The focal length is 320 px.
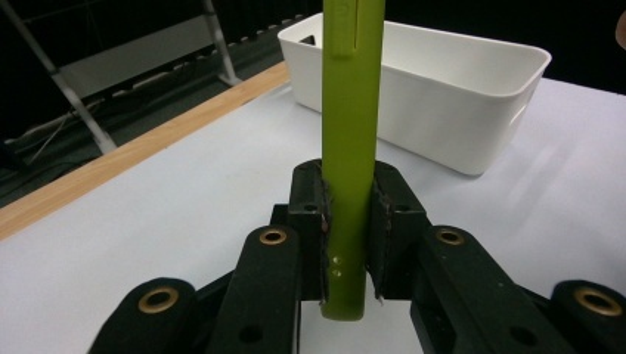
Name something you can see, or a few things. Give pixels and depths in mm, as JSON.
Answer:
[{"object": "case", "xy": [352, 148], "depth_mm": 87}]

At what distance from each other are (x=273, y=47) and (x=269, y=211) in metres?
2.129

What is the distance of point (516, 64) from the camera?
30.5 cm

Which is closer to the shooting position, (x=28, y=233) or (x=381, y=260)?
(x=381, y=260)

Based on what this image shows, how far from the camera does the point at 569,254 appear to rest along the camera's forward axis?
0.812 ft

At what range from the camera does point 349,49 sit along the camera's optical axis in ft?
0.264

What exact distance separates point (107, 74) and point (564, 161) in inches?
68.07

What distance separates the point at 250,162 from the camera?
36.9cm

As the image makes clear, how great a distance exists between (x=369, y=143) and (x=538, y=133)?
34.8cm

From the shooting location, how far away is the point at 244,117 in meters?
0.441

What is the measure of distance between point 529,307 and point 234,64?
7.401 ft

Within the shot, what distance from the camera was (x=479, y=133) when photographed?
0.889ft

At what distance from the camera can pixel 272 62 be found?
2.060 meters

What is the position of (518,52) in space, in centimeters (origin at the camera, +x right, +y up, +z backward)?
(19.3, 11.8, -29.8)

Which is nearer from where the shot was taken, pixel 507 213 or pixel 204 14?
pixel 507 213

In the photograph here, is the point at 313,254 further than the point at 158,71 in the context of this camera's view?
No

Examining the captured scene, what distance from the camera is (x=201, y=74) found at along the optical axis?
2036 millimetres

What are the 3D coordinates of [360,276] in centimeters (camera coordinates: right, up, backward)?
(1.5, -3.1, -9.9)
